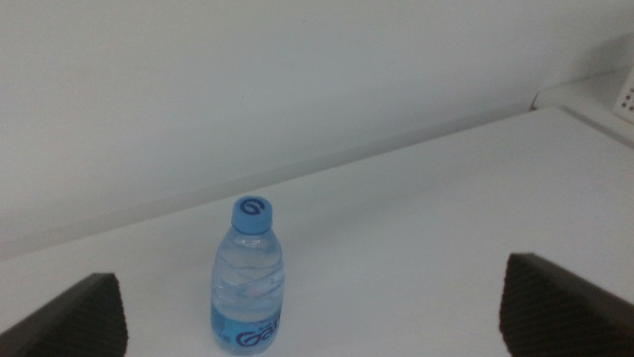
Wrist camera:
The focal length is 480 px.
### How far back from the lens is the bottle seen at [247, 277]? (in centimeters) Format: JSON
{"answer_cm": 39.8}

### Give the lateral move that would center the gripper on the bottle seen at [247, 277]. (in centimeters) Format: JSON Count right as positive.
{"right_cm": -4.2}

